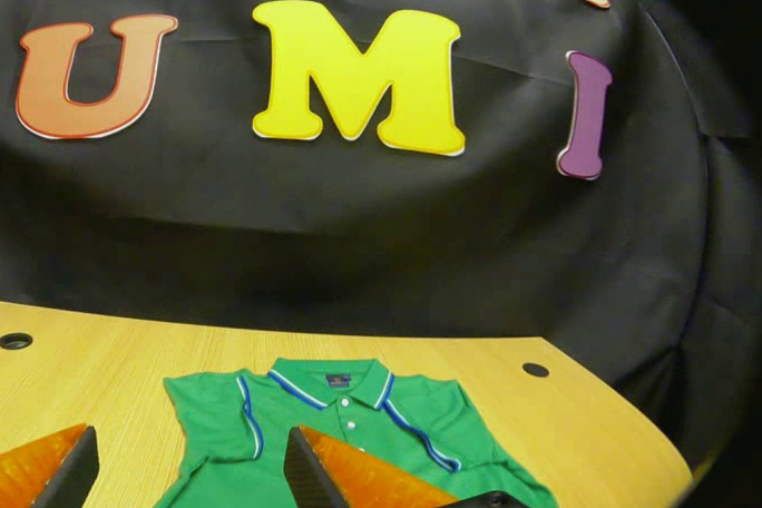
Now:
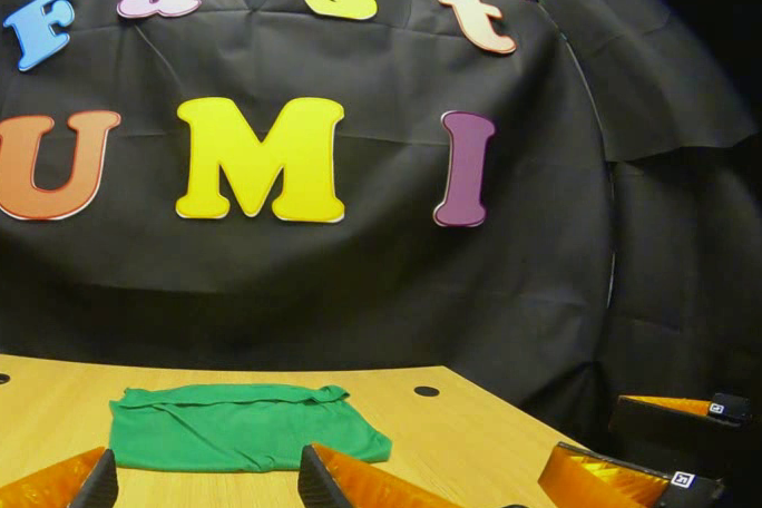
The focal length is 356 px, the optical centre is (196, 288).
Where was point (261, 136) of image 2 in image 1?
[362, 46]
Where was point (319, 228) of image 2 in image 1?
[432, 162]
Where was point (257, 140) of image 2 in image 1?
[358, 51]
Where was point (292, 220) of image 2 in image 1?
[401, 148]
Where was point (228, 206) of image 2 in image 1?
[321, 126]
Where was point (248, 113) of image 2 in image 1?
[344, 20]
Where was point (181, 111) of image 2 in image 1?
[257, 14]
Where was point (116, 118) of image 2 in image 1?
[172, 22]
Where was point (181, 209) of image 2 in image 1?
[259, 127]
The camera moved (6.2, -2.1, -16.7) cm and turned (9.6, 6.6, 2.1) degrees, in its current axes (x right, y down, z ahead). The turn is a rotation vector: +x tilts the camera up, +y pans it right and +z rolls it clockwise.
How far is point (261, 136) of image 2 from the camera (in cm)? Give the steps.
Same point in image 1: (362, 46)
Lens distortion: too large to triangulate
Depth by eye ≈ 63.8 cm
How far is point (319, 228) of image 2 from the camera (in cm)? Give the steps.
Same point in image 1: (432, 162)
Lens distortion: too large to triangulate
Depth by eye ≈ 65.7 cm
